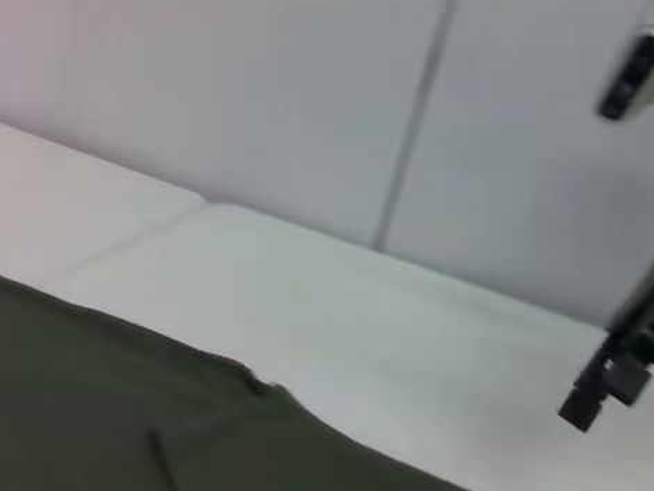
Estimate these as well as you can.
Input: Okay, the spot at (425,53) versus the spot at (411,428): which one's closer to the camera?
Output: spot at (411,428)
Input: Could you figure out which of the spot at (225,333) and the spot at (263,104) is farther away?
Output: spot at (263,104)
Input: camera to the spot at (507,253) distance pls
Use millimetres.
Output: 840
